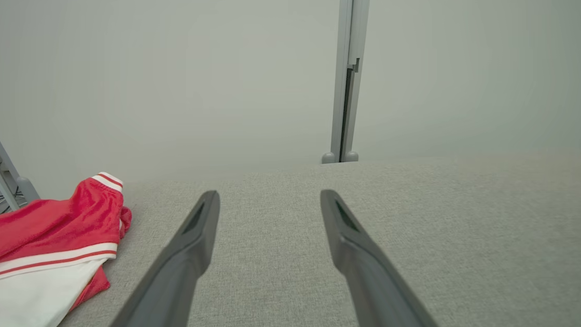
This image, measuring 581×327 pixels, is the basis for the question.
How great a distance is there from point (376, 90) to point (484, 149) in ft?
1.433

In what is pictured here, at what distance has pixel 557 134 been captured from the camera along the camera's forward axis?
85.1 cm

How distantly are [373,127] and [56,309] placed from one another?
30.63 inches

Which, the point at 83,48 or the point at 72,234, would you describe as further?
the point at 83,48

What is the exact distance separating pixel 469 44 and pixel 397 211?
632 millimetres

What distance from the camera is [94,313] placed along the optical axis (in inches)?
8.10

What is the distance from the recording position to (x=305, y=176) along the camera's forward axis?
0.426 m

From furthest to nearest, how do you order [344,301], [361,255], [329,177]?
[329,177] > [344,301] > [361,255]

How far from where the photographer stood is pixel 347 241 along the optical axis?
0.272 ft

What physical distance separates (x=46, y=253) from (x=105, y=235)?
55mm

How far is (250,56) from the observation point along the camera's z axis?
2.165 feet

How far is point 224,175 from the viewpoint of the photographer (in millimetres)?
449

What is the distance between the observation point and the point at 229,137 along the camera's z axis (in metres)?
0.747

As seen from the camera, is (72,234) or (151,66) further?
(151,66)

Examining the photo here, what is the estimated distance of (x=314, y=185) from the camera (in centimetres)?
39.3

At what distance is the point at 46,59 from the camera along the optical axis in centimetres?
59.2

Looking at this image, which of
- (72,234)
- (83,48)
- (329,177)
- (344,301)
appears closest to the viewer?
(344,301)

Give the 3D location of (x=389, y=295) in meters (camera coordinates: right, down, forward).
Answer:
(0.025, 0.034, 0.064)

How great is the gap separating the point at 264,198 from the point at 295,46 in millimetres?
459

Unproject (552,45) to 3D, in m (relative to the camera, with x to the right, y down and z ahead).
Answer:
(0.722, -0.326, 0.718)

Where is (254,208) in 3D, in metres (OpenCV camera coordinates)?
(-0.048, 0.061, 0.339)

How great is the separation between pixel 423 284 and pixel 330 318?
0.091m

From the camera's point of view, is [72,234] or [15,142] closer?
[72,234]
